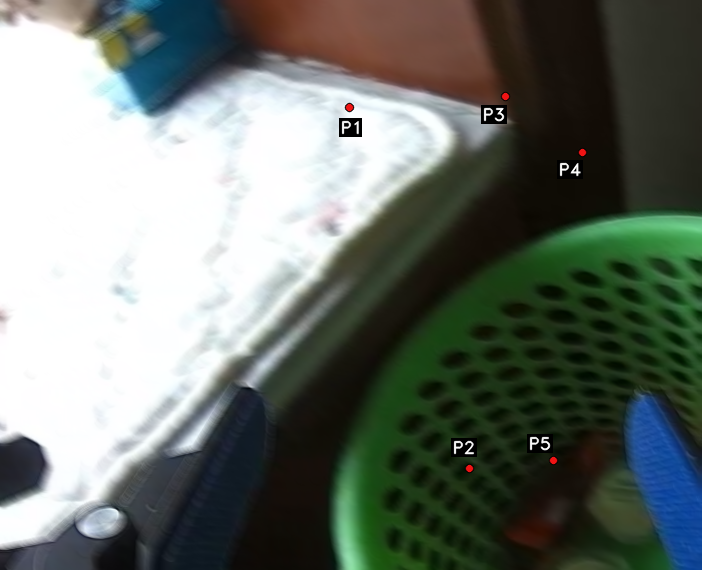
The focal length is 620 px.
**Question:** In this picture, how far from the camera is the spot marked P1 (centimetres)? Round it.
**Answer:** 39 cm

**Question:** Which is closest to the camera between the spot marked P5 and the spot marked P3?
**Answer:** The spot marked P3

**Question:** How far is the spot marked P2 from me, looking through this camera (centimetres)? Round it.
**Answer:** 37 cm

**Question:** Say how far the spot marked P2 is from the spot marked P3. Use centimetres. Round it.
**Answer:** 22 cm

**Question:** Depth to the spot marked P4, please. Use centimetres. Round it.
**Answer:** 37 cm

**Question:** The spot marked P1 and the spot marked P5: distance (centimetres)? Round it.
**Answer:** 29 cm

